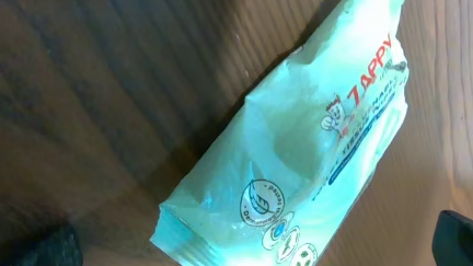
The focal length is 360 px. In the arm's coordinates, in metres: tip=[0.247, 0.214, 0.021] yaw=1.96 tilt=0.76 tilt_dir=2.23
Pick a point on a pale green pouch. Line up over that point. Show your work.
Pale green pouch: at (254, 210)
Where the gripper would land: (213, 229)
Offset right in the image ~ 0.013 m
Offset up in the image ~ 0.003 m
Image right, in the arm's axes = (cos(yaw), sin(yaw)) = (cos(1.96), sin(1.96)) = (-0.379, 0.925)
Image up, in the arm's axes = (-sin(yaw), cos(yaw)) = (-0.925, -0.379)
Move = offset right * image right + offset up * image up = 0.013 * (-0.379, 0.925) + 0.003 * (-0.925, -0.379) = (-0.008, 0.011) m
Goal = tip + move = (0.247, 0.214) + (-0.008, 0.011) = (0.239, 0.225) m
Length of the move = sqrt((-0.008)**2 + 0.011**2) = 0.014 m
Lined up before the move (within 0.02 m)? 0.014 < 0.02, so yes
